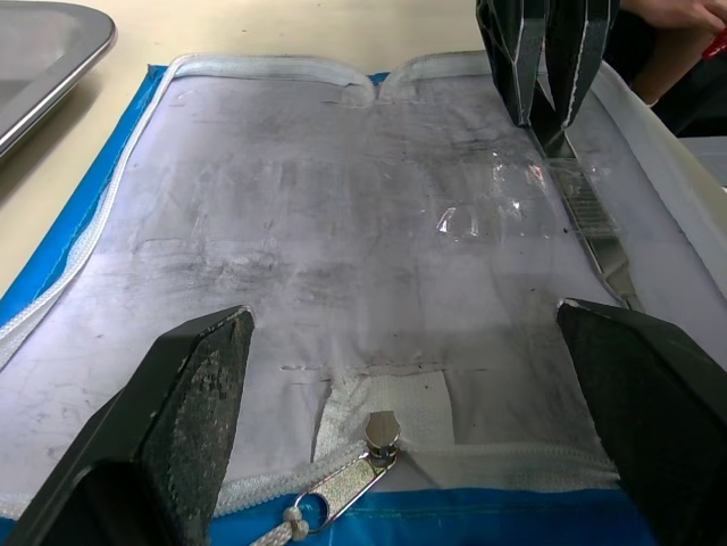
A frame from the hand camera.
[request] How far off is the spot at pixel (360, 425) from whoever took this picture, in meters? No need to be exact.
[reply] 0.09 m
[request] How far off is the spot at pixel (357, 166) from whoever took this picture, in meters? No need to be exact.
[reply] 0.15 m
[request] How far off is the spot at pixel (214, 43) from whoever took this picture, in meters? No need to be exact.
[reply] 0.24 m
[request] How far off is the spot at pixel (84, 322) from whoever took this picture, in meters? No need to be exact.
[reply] 0.11 m
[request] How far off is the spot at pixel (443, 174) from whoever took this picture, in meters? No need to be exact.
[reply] 0.15 m
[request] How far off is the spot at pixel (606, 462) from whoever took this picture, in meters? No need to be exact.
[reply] 0.09 m
